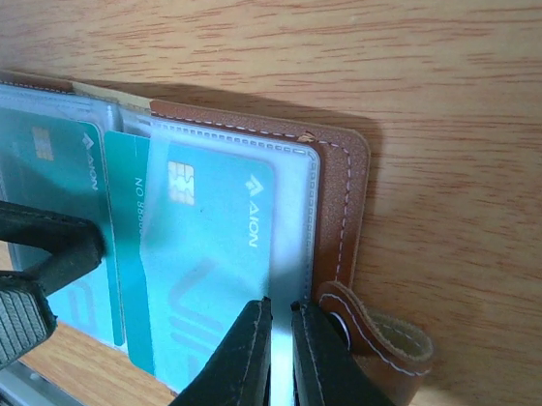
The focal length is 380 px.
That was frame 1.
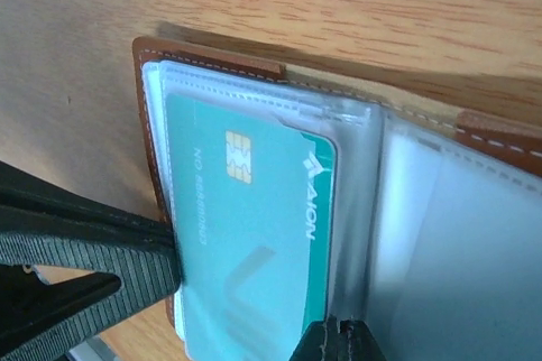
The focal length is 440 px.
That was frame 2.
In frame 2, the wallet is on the right.
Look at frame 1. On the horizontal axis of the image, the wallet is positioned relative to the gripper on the left.
